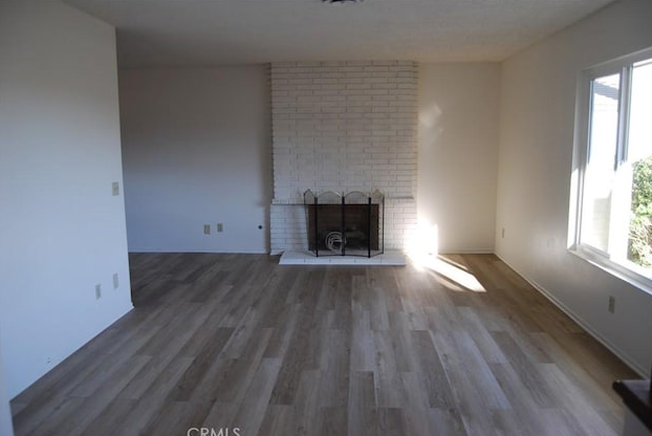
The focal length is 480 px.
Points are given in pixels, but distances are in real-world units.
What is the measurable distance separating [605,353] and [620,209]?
1.01 meters

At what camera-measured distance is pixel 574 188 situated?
3835 millimetres

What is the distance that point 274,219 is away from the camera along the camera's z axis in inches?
242

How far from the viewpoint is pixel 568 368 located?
2.95m

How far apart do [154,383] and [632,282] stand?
9.93ft

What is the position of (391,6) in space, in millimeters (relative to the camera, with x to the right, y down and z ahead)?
(456, -1471, 3327)

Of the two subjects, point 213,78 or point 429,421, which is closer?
point 429,421

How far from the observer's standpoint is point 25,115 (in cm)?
283

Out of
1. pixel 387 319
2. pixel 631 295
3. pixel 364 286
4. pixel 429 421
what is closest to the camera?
pixel 429 421

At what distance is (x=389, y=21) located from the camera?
148 inches

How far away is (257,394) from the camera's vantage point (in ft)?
8.84

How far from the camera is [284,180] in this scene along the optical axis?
6036 mm

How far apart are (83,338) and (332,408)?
6.48 feet

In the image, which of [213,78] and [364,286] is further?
[213,78]

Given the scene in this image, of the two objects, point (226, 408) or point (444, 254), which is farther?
point (444, 254)

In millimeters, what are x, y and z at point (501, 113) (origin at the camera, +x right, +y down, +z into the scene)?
(2143, -1272, 5817)

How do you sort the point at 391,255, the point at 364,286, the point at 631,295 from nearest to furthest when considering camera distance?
the point at 631,295, the point at 364,286, the point at 391,255

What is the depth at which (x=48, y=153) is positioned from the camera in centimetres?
304

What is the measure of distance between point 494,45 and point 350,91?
179cm

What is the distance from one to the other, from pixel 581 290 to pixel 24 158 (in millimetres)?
3949

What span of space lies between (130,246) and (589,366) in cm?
546

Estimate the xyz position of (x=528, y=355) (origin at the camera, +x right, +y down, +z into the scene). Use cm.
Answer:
(134, 91, 314)

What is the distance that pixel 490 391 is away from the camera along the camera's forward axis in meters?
2.69
